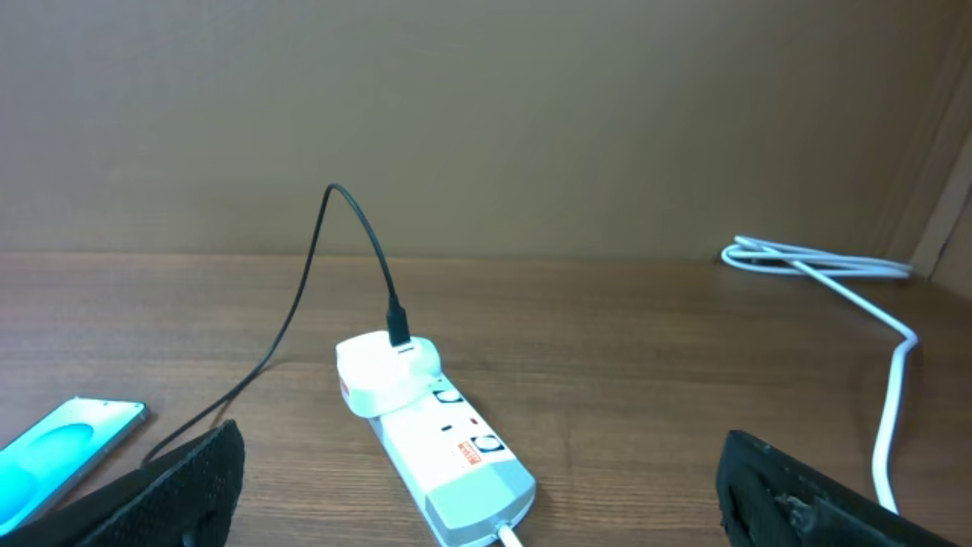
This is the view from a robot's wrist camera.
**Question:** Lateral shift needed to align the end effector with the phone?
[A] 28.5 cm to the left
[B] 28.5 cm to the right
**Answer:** A

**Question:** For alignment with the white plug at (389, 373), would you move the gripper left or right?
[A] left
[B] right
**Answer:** A

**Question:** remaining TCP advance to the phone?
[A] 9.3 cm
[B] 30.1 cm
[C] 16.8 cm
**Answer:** C

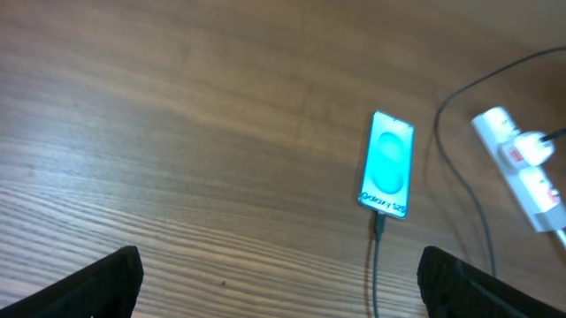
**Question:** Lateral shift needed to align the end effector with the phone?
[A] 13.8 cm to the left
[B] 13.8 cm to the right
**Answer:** B

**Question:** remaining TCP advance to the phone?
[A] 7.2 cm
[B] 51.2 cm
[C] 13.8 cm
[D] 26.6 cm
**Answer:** D

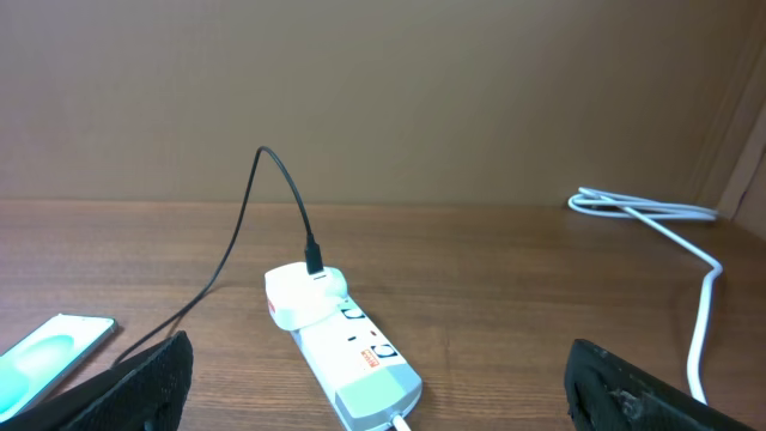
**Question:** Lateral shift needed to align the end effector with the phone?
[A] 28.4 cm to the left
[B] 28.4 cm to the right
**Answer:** A

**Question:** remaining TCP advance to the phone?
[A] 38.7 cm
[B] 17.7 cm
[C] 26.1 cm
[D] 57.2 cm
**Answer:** B

